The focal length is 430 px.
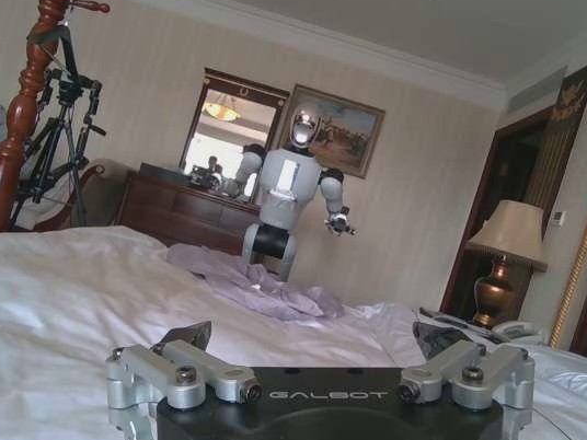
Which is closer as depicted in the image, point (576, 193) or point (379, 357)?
point (379, 357)

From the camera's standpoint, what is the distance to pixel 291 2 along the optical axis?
11.136 ft

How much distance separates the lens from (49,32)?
127.7cm

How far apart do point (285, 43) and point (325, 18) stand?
0.420m

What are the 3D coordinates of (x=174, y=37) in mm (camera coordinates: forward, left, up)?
(3713, 1020, 1568)

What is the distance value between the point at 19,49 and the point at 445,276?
13.718 ft

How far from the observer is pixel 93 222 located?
3188 mm

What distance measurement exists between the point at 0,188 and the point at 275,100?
2.603m

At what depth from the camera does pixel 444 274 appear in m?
3.676

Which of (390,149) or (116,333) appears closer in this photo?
(116,333)

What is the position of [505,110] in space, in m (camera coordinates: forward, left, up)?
(3.610, -1.780, 0.924)

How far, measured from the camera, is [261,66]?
3.710 meters

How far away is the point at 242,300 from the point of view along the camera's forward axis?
3.801 ft

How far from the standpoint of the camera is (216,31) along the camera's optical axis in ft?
12.175

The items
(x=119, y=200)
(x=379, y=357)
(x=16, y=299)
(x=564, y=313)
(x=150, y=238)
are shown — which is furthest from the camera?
(x=119, y=200)

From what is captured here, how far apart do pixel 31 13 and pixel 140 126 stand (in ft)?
4.495

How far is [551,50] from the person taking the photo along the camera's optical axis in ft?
9.767

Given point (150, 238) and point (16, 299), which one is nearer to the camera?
point (16, 299)

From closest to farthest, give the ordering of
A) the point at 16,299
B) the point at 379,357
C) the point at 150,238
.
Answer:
the point at 16,299 < the point at 379,357 < the point at 150,238

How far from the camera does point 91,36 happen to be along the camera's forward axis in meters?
3.720

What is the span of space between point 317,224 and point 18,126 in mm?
2615

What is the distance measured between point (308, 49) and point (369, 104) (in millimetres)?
704

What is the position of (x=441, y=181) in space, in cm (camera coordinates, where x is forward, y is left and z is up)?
(368.7, -127.3, 33.3)
